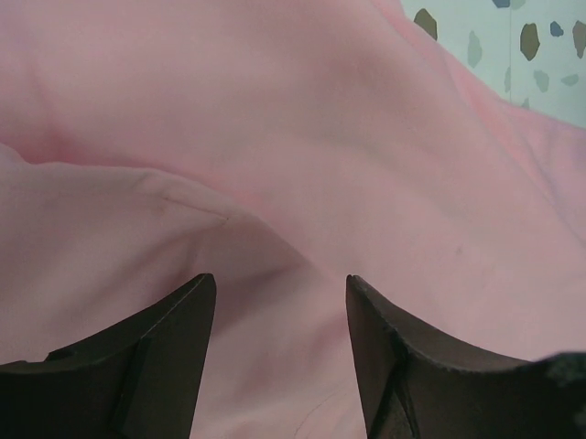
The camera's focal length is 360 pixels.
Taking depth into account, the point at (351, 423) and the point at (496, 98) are 211 millimetres apart.
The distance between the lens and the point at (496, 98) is 196 millimetres.
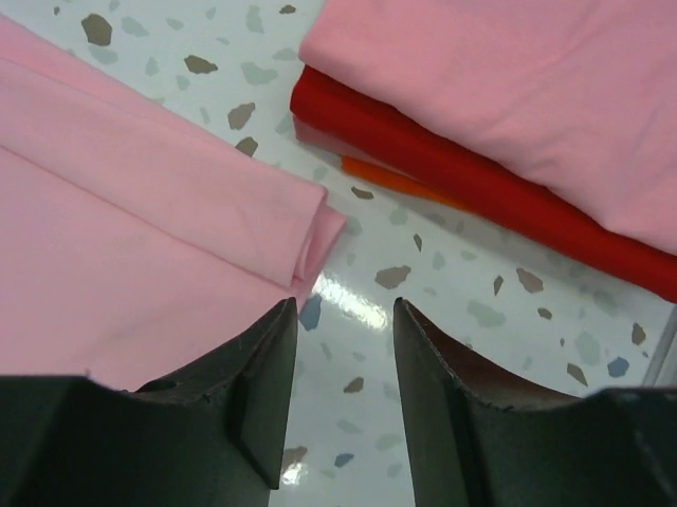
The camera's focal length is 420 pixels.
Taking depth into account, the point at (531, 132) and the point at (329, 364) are 159 millimetres apart.
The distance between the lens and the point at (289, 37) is 260 millimetres.
